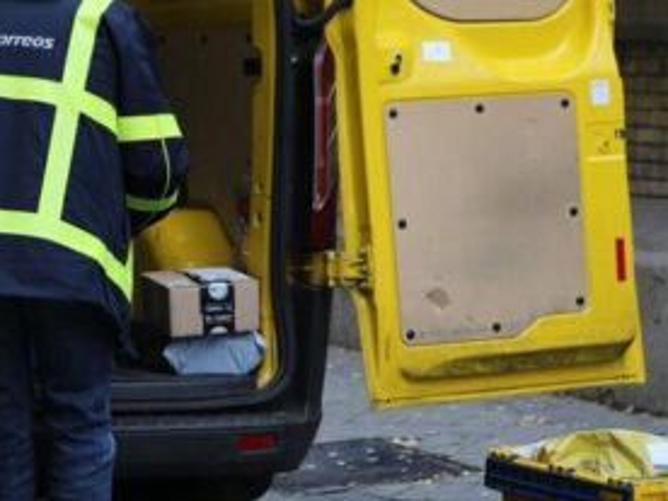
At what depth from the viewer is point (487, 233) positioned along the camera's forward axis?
7.54 metres

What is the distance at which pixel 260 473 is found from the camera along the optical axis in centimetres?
757

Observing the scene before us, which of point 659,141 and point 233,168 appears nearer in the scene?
point 233,168

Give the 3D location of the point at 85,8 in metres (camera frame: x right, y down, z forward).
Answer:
(-0.56, -0.55, 7.28)

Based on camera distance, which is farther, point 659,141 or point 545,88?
point 659,141

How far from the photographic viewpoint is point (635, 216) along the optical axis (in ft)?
35.2

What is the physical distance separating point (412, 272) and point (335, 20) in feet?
2.03

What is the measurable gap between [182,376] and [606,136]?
115 centimetres

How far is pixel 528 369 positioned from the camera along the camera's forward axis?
7629 mm

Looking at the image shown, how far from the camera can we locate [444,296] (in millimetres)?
7523

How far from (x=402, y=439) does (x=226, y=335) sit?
2.21m

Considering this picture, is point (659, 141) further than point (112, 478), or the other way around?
point (659, 141)

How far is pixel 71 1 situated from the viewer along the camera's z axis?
23.9ft

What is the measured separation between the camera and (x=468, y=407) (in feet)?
34.3

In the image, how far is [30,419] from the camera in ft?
23.7

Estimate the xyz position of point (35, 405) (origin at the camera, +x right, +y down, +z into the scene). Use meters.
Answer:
(-0.68, 0.35, 7.29)

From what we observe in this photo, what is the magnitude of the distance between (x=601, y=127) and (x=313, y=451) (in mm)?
2229

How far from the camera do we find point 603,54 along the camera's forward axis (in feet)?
25.0

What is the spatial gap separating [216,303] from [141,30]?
719mm

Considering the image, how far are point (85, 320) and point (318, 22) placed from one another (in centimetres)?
95

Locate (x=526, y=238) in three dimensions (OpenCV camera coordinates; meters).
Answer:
(0.45, -0.03, 7.56)
